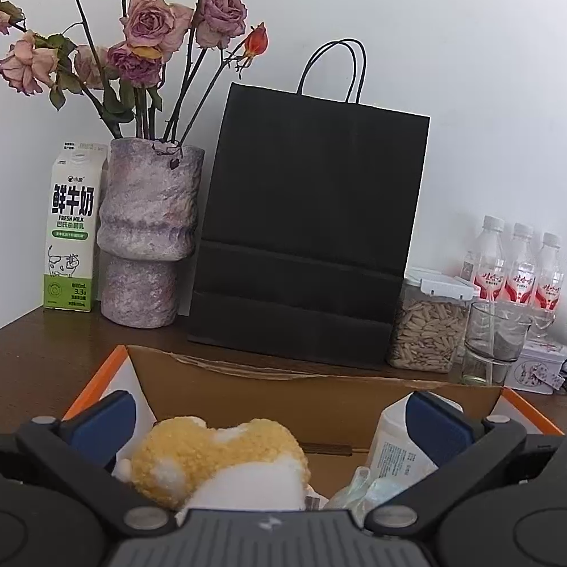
<question>Any idea which is longer in real life, the black paper bag at (314, 187) or the milk carton at (77, 169)?</question>
<answer>The black paper bag.</answer>
<question>From the camera's view, to reach the black paper bag at (314, 187), which way must the milk carton at (77, 169) travel horizontally?</question>
<answer>Right.</answer>
<question>what's the camera-frame offset from the box at (535, 371) to the black paper bag at (314, 187) (left/right, up/down, forward/back)?</question>
<answer>Left: 12.5in, up: 9.3in, back: 0.4in.</answer>
